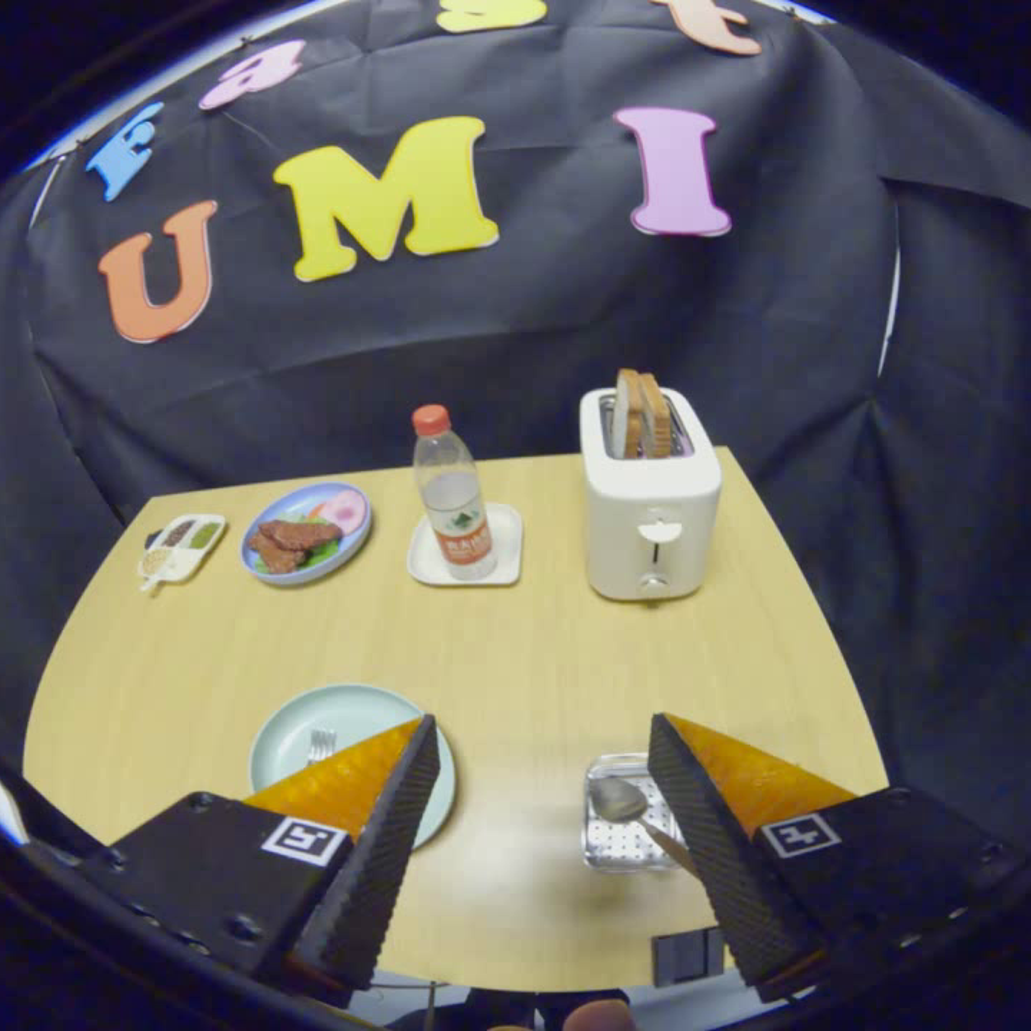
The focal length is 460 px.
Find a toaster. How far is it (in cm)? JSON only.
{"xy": [650, 517], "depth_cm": 38.3}
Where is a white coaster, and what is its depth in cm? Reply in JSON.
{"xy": [427, 567], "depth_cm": 53.9}
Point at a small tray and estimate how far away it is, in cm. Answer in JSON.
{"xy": [619, 846], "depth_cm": 25.5}
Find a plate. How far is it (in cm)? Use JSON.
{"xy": [357, 710], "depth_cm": 38.1}
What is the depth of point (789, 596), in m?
0.465
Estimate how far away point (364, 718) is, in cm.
37.8
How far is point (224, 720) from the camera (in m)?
0.367
